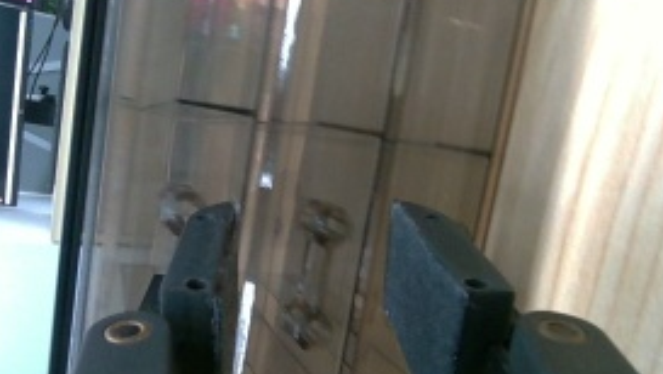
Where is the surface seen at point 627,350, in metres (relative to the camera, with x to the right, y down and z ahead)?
(0.061, 0.035, 0.117)

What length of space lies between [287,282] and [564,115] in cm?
7.9

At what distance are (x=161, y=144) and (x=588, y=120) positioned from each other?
0.326 ft

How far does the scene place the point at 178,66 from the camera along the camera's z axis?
0.116m

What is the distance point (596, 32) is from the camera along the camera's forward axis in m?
0.134

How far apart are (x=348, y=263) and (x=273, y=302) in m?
0.022

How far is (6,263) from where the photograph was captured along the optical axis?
1.189 meters

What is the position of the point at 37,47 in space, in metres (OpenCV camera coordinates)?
(-0.892, -0.427, 1.518)

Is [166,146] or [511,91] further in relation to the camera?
[511,91]

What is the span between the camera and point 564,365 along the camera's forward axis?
6.5cm

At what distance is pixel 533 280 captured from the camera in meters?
0.140

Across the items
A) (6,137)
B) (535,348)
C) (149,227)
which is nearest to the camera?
(535,348)

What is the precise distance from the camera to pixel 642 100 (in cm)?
12.2

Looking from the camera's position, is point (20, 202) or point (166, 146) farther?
point (20, 202)

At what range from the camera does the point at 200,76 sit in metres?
0.119

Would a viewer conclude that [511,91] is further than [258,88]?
Yes

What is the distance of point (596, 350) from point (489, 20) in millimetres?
103

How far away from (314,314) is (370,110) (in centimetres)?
5.4

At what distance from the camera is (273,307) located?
0.131m

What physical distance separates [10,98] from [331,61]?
5.477 ft

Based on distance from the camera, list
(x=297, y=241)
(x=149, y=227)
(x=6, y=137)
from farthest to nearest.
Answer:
(x=6, y=137), (x=297, y=241), (x=149, y=227)

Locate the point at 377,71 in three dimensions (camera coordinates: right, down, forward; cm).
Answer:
(1.1, -2.9, 13.8)

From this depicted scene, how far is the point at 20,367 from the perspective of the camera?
3.957 feet
